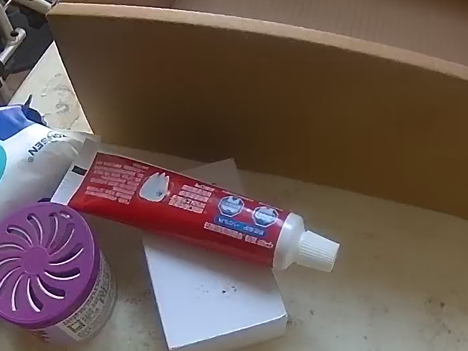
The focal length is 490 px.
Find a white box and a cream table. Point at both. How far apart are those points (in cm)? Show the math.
White box: pixel (210, 306), depth ≈ 23.3 cm
Cream table: pixel (465, 298), depth ≈ 25.4 cm
Difference across the image ≈ 13.8 cm
Depth difference = 25.4 − 23.3 = 2.1 cm
Total distance = √(difference across the image² + depth difference²) = √(13.8² + 2.1²) = 14.0 cm
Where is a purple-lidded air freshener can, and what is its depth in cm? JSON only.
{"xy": [43, 270], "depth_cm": 22.3}
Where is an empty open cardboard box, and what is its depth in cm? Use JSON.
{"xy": [373, 89], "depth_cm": 21.5}
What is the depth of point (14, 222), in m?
0.233
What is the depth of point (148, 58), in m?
0.228
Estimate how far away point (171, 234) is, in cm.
23.9
